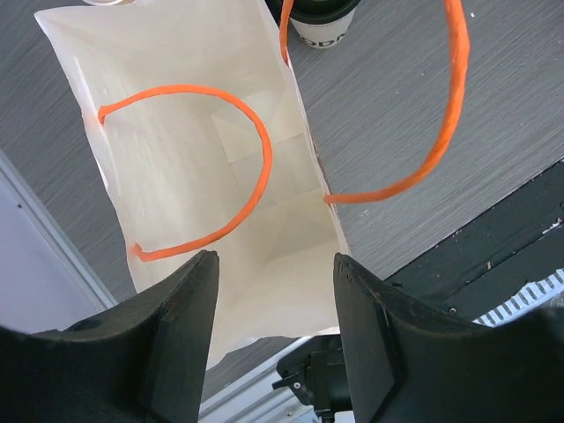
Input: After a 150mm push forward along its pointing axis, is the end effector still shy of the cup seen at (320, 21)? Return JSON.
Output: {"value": true}
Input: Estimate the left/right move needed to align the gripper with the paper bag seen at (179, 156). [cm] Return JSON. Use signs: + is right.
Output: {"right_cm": -7.9}
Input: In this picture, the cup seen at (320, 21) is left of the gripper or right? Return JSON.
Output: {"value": "right"}
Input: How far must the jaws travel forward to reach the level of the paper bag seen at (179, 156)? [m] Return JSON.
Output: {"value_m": 0.134}
